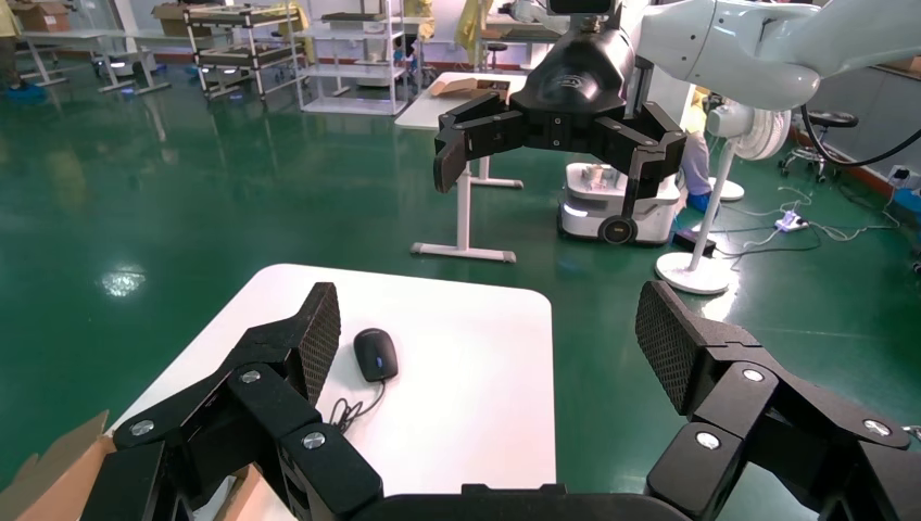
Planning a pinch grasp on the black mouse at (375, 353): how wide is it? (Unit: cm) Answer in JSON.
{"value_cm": 5.5}
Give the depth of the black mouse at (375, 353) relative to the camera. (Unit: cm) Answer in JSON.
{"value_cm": 70.1}
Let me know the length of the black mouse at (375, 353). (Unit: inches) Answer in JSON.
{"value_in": 3.1}
